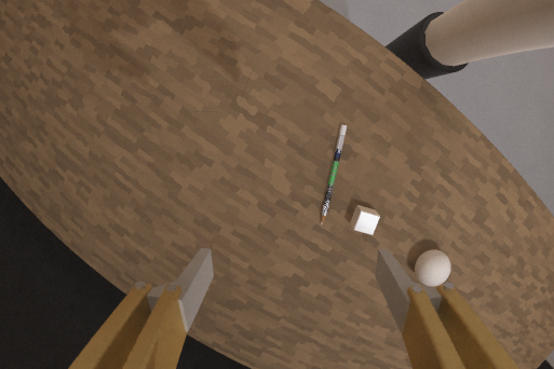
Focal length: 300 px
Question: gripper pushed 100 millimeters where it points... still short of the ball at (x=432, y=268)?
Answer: yep

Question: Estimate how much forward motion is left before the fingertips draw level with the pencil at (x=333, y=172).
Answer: 25.2 centimeters

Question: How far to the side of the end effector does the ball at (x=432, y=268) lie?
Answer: 19.6 centimeters right

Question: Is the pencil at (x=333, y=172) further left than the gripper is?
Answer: nope

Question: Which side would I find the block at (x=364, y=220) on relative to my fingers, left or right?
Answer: right

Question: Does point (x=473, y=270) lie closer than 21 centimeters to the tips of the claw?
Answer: nope

